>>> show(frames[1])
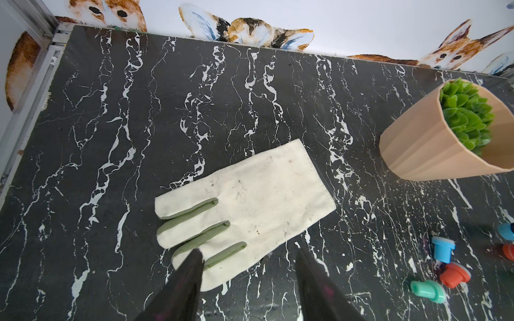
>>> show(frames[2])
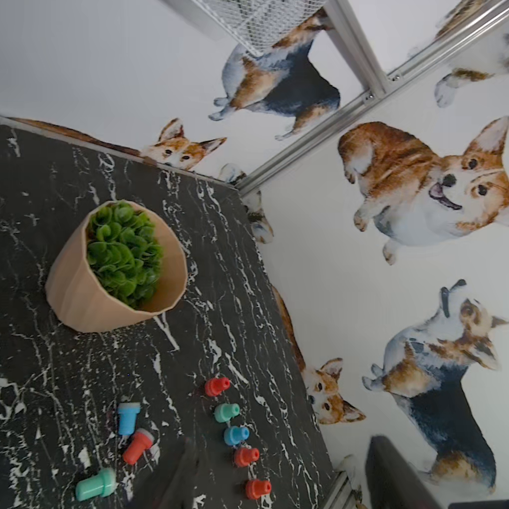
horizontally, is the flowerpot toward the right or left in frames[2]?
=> left
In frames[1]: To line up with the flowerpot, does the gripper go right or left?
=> right
